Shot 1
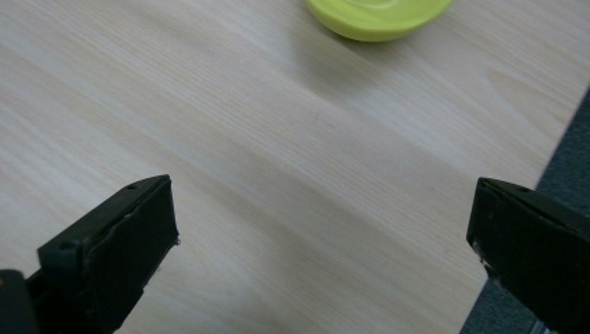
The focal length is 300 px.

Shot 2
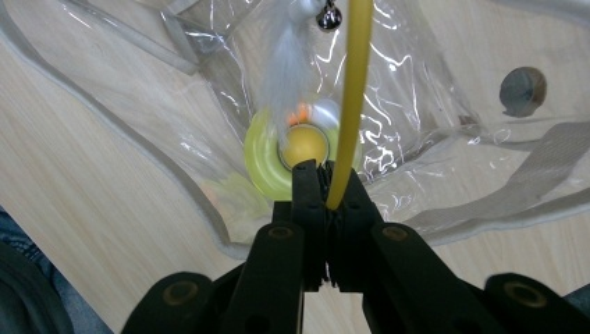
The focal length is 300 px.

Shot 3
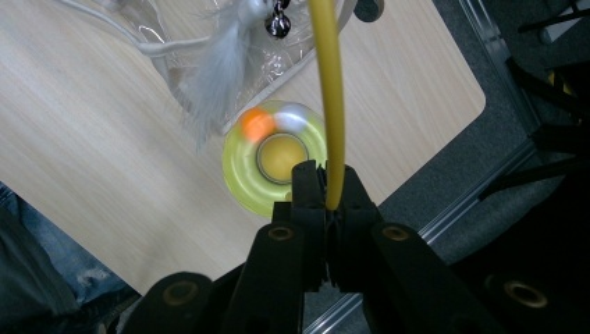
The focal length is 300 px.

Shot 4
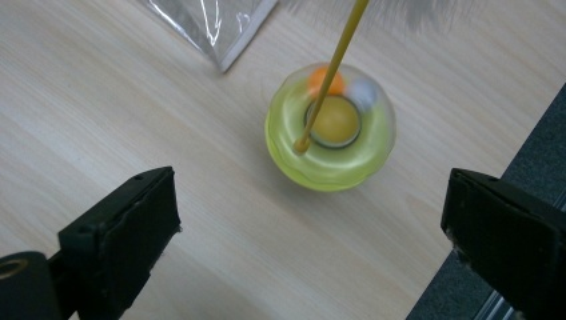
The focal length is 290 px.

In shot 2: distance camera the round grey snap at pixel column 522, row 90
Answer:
30.5 centimetres, roughly.
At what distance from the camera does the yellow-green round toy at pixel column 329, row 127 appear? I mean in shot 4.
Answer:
I'd say 18.7 centimetres.
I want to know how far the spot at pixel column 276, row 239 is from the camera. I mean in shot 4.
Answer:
About 23.4 centimetres from the camera.
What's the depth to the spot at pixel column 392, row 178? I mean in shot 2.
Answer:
Roughly 31.8 centimetres.
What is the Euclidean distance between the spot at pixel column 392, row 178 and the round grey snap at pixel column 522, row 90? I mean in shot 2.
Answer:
The distance is about 15.8 centimetres.
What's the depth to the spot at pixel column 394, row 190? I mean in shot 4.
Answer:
Roughly 24.3 centimetres from the viewpoint.
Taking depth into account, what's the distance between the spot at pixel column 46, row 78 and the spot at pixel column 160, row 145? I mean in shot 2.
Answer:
The distance is about 12.2 centimetres.
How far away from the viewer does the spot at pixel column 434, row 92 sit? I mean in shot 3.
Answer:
It's about 47.2 centimetres away.
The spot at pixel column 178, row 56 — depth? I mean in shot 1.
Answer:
Depth: 18.1 centimetres.
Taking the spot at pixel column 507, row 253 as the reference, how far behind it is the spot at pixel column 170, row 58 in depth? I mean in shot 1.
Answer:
It's 10.6 centimetres farther away.
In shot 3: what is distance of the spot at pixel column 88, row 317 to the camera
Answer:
Looks like 44.6 centimetres.
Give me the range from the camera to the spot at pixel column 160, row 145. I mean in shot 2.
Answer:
Around 30.8 centimetres.
